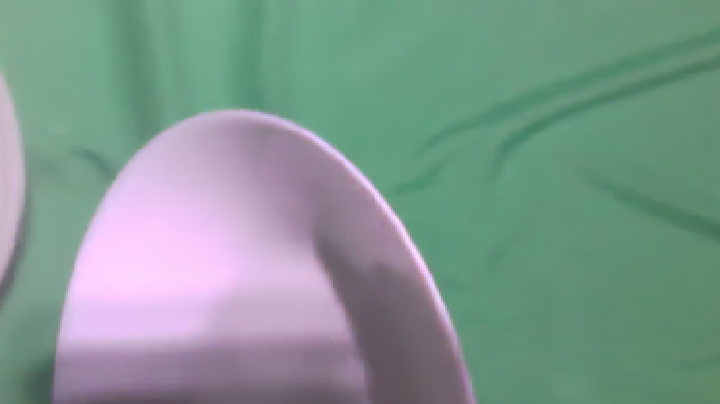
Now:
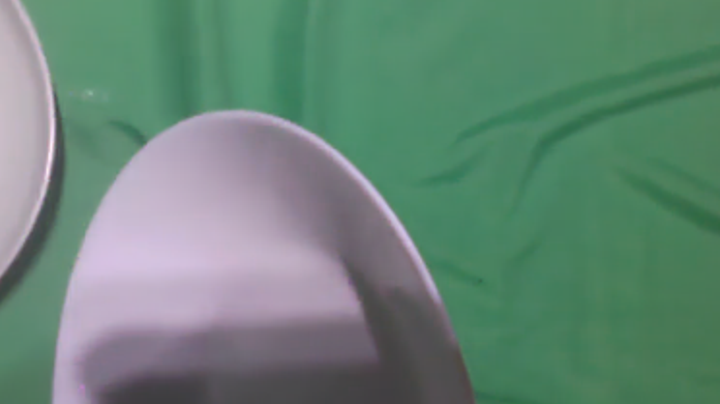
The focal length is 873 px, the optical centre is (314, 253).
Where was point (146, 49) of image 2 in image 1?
[107, 76]
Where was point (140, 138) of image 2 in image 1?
[107, 164]
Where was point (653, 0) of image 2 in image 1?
out of view
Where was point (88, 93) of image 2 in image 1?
[50, 126]
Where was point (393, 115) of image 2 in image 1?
[358, 126]
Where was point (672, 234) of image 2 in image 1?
[635, 226]
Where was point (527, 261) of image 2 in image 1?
[498, 262]
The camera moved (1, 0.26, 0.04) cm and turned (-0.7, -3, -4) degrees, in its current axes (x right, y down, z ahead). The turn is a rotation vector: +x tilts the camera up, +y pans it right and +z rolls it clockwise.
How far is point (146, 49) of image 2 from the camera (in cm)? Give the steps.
Match in image 1: (107, 76)
Lens distortion: small
Corrected for the turn = (107, 76) rotated by (0.7, 3, 4) degrees = (167, 54)
Parallax in x = 167 - 146 = 21 px
Pixels from centre = 167 - 314 = -147 px
Depth = (focal length * move right - pixels from centre * move ahead) / parallax = (873 * 1 - (-147) * 0.04) / 21 = (873 - (-5.88)) / 21 = 878.88 / 21 = 41.9 cm
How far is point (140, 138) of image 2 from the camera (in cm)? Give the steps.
Match in image 1: (107, 164)
Lens distortion: small
Corrected for the turn = (107, 164) rotated by (0.7, 3, 4) degrees = (161, 142)
Parallax in x = 161 - 140 = 21 px
Pixels from centre = 161 - 314 = -153 px
Depth = (focal length * move right - pixels from centre * move ahead) / parallax = (873 * 1 - (-153) * 0.04) / 21 = (873 - (-6.12)) / 21 = 879.12 / 21 = 41.9 cm
